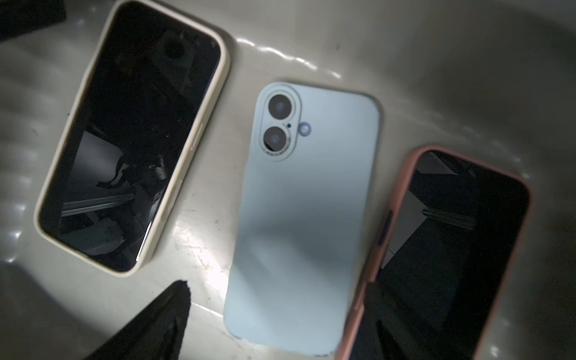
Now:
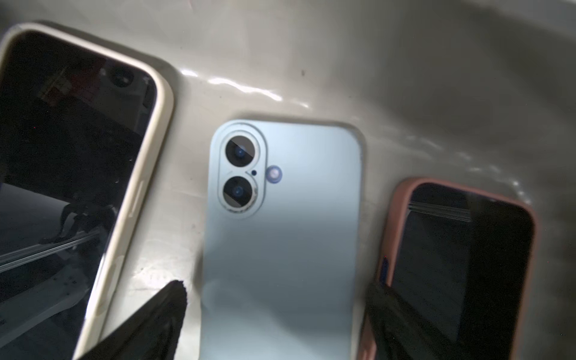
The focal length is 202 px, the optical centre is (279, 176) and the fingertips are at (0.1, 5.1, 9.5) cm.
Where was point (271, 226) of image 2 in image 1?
[299, 170]
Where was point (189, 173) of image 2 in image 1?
[235, 124]
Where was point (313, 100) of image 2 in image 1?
[344, 71]
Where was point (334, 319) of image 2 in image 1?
[341, 259]
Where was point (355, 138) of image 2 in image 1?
[376, 106]
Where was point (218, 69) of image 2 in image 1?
[269, 39]
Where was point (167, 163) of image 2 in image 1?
[219, 115]
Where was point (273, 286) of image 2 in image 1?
[295, 219]
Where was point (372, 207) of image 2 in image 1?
[384, 168]
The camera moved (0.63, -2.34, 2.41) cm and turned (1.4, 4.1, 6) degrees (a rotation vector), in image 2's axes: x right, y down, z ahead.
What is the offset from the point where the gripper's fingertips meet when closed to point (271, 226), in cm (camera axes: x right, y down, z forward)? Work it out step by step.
Same point in image 1: (299, 170)
Lens distortion: small
With the camera's turn undone = (299, 170) rotated by (-1.4, -4.1, -6) degrees = (284, 174)
Parallax in y = 174 - 226 = -52 px
Pixels from centre = 174 - 176 = -2 px
Depth = (focal length * move down - pixels from centre * move ahead) / parallax = (202 * (-2.34) - (-2) * 2.41) / (-52) = (-472.68 - (-4.82)) / (-52) = -467.86 / (-52) = 9.0 cm
Right of the camera = (x - centre x) * depth / focal length = (271 - 279) * 9.0 / 202 = -0.4 cm
Down from the camera = (y - centre y) * depth / focal length = (226 - 176) * 9.0 / 202 = 2.2 cm
Offset = (right, down, depth) - fingertips = (-0.4, 2.2, 9.0) - (0.1, 5.1, 9.5) = (-0.5, -2.9, -0.5) cm
Between the fingers? no
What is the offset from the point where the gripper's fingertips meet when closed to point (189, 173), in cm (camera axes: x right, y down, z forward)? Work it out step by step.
Same point in image 1: (235, 124)
Lens distortion: small
With the camera's turn undone = (235, 124) rotated by (-1.4, -4.1, -6) degrees = (215, 134)
Parallax in y = 134 - 173 = -39 px
Pixels from centre = 134 - 176 = -42 px
Depth = (focal length * move down - pixels from centre * move ahead) / parallax = (202 * (-2.34) - (-42) * 2.41) / (-39) = (-472.68 - (-101.22)) / (-39) = -371.46 / (-39) = 9.5 cm
Right of the camera = (x - centre x) * depth / focal length = (189 - 279) * 9.5 / 202 = -4.2 cm
Down from the camera = (y - centre y) * depth / focal length = (173 - 176) * 9.5 / 202 = -0.1 cm
Offset = (right, down, depth) - fingertips = (-4.2, -0.1, 9.5) - (0.1, 5.1, 9.5) = (-4.3, -5.2, 0.0) cm
Between the fingers? no
